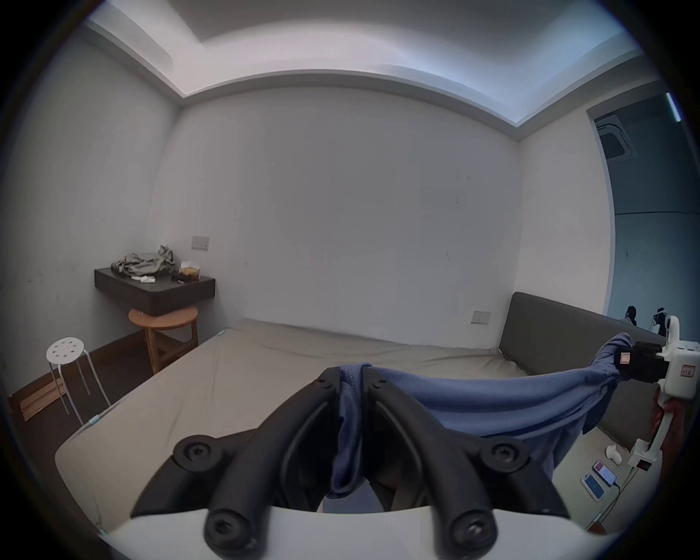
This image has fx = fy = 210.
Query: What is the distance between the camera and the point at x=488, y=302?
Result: 135.9 cm
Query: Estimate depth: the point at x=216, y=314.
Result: 137.2 cm
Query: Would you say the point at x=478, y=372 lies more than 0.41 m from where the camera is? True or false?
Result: true
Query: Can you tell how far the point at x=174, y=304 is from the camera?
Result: 92.0 cm
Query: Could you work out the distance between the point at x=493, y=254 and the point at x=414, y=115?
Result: 120.6 cm
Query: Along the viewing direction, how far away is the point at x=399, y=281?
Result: 133.8 cm
